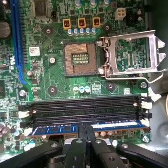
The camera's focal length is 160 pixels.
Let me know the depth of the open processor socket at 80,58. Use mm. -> 198
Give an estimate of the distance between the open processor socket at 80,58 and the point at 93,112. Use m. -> 0.071
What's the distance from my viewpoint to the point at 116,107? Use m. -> 0.202
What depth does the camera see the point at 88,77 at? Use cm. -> 20.2
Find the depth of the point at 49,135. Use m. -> 0.178
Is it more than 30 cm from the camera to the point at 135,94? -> no
